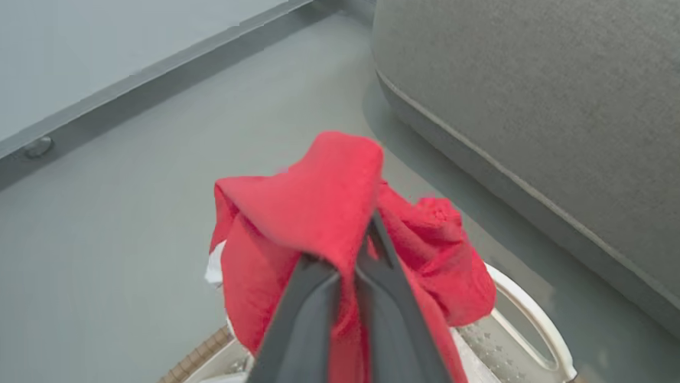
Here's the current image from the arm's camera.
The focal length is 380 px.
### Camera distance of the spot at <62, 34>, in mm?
around 402 mm

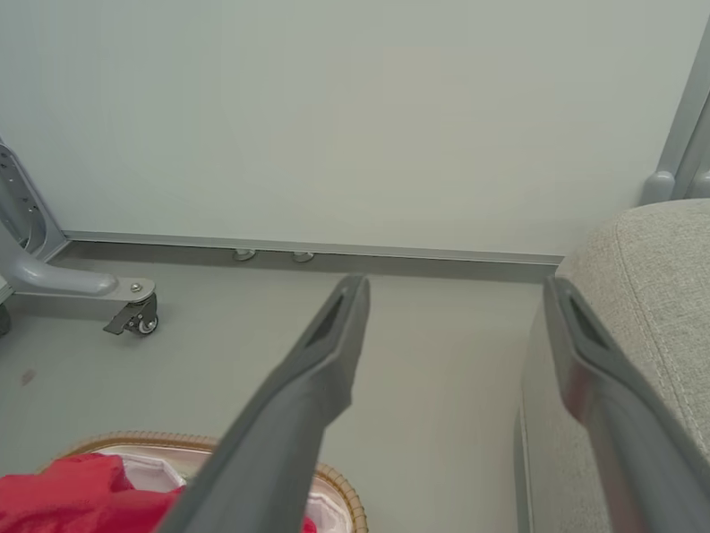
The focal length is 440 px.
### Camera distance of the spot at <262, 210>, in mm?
around 726 mm

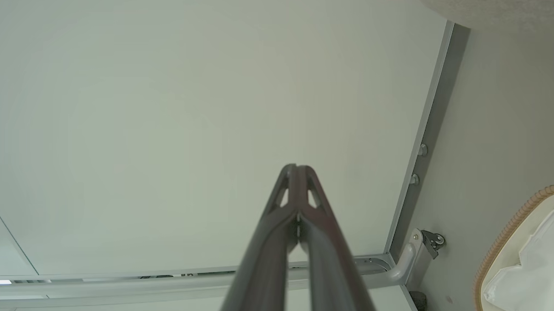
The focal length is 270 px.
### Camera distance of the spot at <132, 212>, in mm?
around 773 mm

